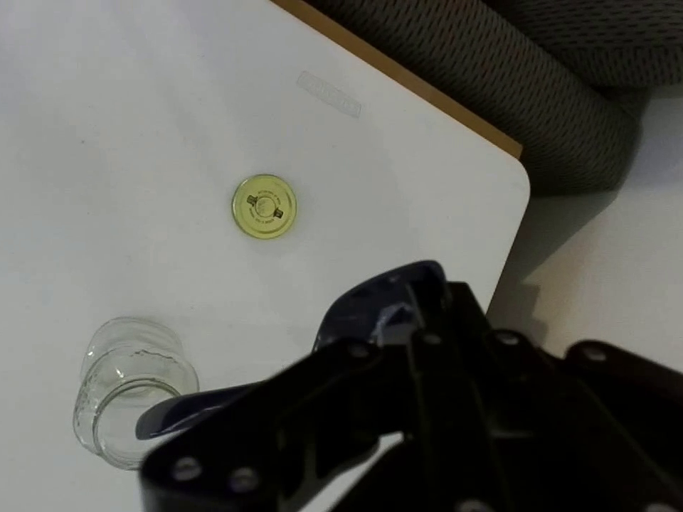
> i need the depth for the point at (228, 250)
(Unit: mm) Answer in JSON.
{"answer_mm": 530}
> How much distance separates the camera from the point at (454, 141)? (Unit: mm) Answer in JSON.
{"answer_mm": 634}
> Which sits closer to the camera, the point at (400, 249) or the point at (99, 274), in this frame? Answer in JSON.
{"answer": "point at (99, 274)"}
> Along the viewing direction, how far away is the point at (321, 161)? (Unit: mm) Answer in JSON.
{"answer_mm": 564}
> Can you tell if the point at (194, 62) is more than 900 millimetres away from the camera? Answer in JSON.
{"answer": false}
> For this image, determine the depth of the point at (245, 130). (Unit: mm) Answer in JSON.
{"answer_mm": 528}
